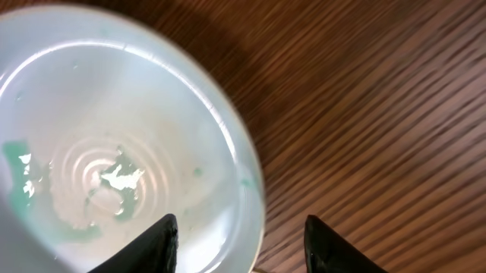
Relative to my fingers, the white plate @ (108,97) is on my left.
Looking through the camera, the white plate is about 12.0 cm away.
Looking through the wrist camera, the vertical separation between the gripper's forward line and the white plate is 3.8 cm up.
